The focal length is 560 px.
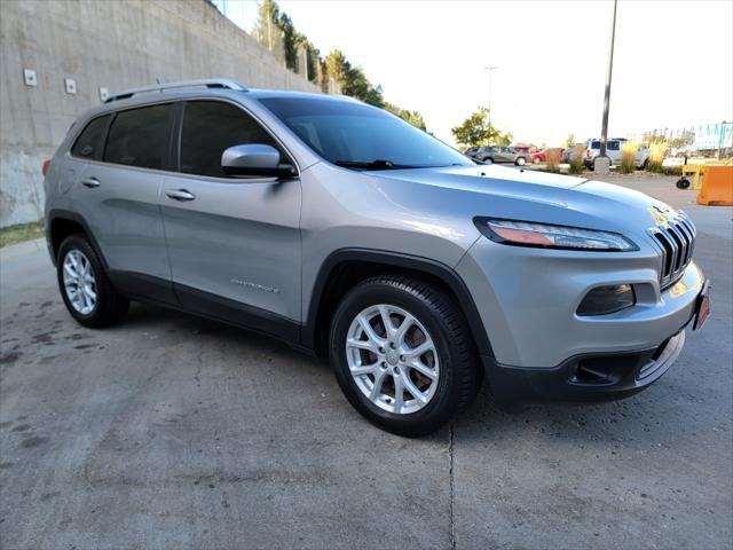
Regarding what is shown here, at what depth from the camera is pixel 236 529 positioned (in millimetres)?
2143

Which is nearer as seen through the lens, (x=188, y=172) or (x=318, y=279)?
(x=318, y=279)

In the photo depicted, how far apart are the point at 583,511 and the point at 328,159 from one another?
79.7 inches

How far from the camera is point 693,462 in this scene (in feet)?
8.32

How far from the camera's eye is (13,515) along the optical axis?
2242 mm

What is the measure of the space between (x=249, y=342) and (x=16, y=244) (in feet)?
17.2

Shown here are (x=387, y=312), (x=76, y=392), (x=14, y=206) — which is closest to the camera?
(x=387, y=312)

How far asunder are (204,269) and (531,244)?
6.78ft

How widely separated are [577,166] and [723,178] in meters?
13.7

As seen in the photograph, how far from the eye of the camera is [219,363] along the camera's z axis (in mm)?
3746

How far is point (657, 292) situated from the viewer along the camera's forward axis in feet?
7.74

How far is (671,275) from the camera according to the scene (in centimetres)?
257

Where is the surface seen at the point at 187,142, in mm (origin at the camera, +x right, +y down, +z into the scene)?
(-1159, -856, 3598)

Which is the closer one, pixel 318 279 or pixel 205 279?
pixel 318 279

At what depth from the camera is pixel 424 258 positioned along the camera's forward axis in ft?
8.02

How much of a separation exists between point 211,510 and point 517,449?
1417 millimetres

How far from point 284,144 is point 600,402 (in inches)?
80.0

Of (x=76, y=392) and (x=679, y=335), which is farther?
(x=76, y=392)

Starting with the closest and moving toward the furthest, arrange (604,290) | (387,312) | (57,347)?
(604,290)
(387,312)
(57,347)

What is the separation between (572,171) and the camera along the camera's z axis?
2516 cm

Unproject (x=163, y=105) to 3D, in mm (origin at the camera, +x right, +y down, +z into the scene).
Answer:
(-1401, -1164, 3832)

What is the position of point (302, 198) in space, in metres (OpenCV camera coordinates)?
(-0.33, -0.40, 2.89)

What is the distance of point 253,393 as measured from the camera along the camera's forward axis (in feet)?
10.8
